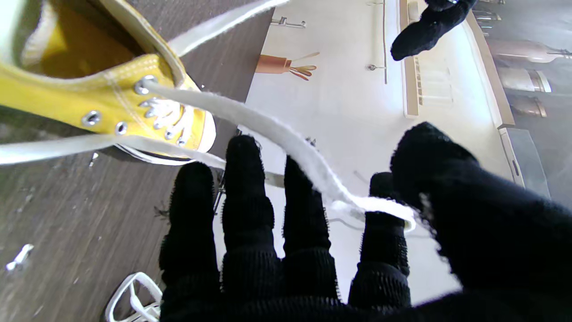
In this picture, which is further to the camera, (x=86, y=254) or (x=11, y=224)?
(x=86, y=254)

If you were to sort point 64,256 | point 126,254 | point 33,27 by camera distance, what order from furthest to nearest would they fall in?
point 126,254
point 64,256
point 33,27

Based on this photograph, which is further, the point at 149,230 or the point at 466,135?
the point at 466,135

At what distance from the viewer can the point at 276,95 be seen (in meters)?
0.500

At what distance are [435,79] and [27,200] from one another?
60.8 cm

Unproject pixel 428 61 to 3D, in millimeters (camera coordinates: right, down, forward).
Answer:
(304, -217, 510)

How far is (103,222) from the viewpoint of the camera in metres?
0.199

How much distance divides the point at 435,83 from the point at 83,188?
57.8 cm

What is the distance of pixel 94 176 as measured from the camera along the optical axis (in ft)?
0.594

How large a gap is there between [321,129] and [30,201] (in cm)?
40.9

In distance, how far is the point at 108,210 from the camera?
0.204 metres

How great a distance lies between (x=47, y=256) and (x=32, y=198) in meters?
0.043

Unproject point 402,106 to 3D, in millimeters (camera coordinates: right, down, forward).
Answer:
(230, -114, 472)

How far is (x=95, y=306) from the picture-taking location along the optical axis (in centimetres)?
20.8

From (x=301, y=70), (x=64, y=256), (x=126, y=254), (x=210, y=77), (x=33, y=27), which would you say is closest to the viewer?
(x=33, y=27)

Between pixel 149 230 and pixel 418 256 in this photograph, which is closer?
pixel 149 230

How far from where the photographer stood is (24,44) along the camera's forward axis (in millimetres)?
108

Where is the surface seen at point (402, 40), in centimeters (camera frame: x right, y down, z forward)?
(7.6, -8.0, 15.6)

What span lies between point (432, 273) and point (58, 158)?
1.552 feet

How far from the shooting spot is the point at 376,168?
17.21 inches

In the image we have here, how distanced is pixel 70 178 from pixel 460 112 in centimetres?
58.3

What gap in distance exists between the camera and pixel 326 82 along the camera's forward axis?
0.497 m

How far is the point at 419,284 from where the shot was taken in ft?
1.241
